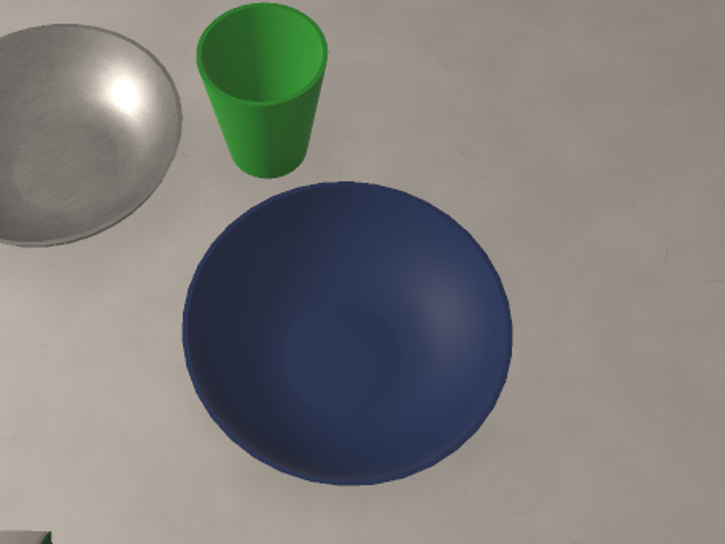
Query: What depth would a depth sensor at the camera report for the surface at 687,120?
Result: 573 millimetres
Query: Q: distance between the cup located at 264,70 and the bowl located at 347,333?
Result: 187 millimetres
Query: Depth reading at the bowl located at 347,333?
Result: 476 millimetres
